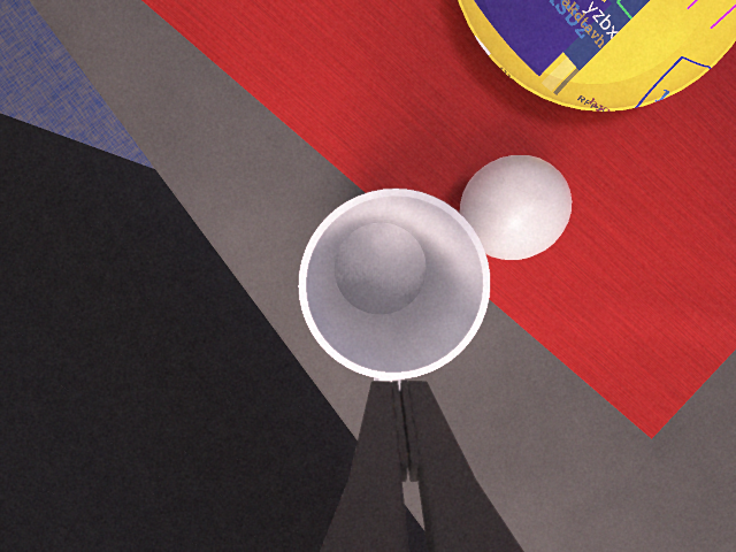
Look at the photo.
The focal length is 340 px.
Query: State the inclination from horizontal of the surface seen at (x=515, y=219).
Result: About 25°
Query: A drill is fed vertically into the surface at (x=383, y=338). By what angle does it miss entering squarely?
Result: About 87°
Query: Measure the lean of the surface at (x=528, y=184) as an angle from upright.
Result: About 69°
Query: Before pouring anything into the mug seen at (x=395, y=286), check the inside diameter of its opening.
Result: About 6.7 cm
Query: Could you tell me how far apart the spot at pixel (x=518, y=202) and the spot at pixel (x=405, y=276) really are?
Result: About 8.0 cm
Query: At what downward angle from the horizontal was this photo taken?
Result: About 84°
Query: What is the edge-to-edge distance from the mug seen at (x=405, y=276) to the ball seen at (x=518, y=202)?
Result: About 1.8 cm
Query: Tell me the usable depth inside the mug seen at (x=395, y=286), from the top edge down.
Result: About 8.7 cm
